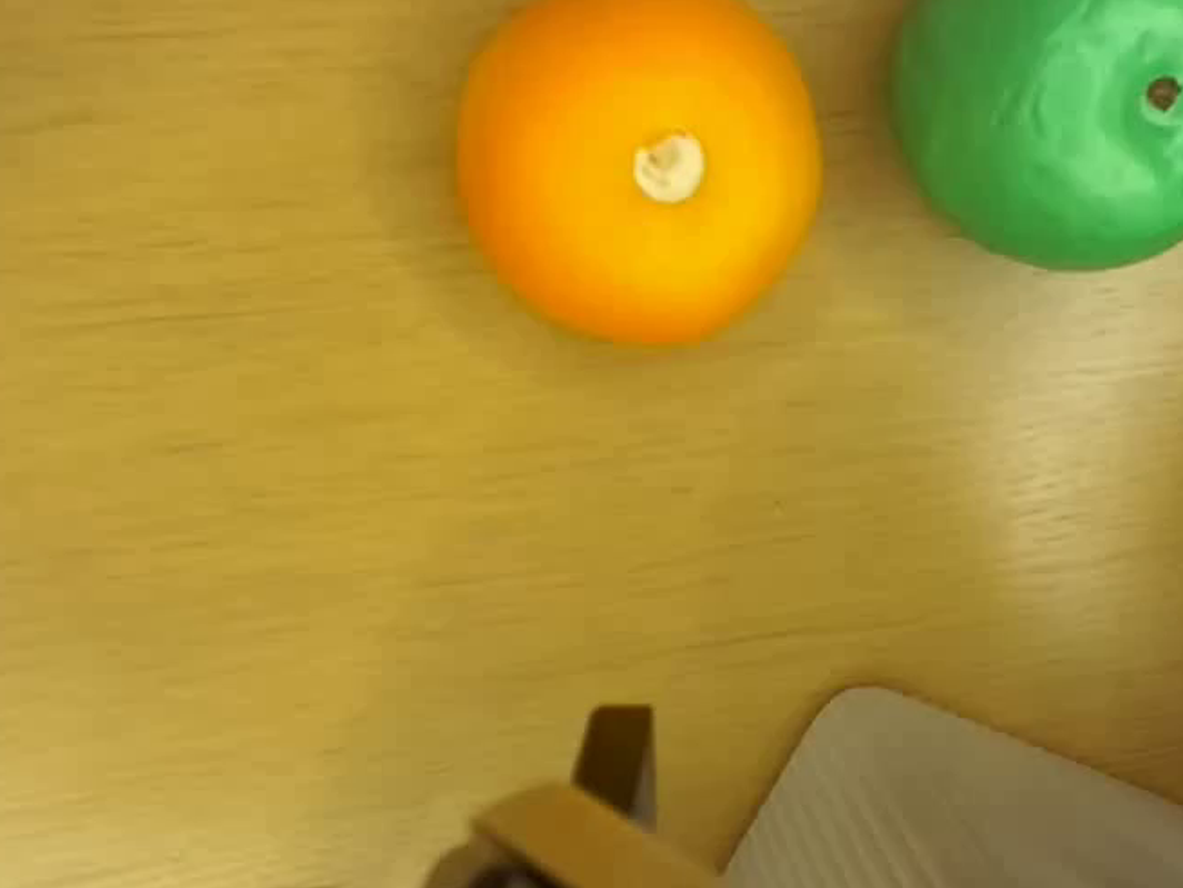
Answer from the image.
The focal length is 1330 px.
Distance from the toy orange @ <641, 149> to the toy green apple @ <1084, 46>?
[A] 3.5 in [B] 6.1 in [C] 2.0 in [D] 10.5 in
A
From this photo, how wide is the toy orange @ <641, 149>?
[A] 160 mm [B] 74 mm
B
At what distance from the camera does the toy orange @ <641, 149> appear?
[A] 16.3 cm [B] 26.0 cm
B
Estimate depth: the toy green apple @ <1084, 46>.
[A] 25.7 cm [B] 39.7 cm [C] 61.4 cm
A
